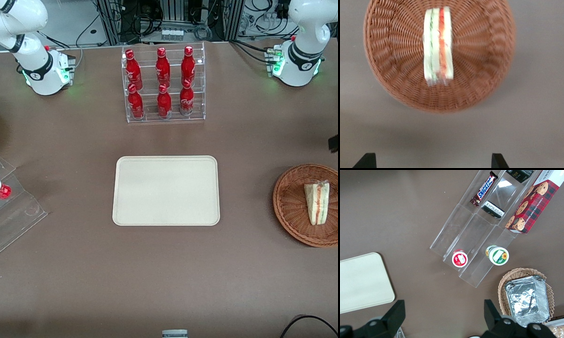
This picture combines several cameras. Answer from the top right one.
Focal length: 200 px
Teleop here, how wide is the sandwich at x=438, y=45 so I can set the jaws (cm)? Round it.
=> Roughly 5 cm
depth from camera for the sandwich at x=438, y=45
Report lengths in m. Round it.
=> Roughly 0.34 m
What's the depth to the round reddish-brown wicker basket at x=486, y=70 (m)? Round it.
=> Roughly 0.43 m
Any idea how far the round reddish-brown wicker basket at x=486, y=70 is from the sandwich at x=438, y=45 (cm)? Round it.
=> Roughly 13 cm
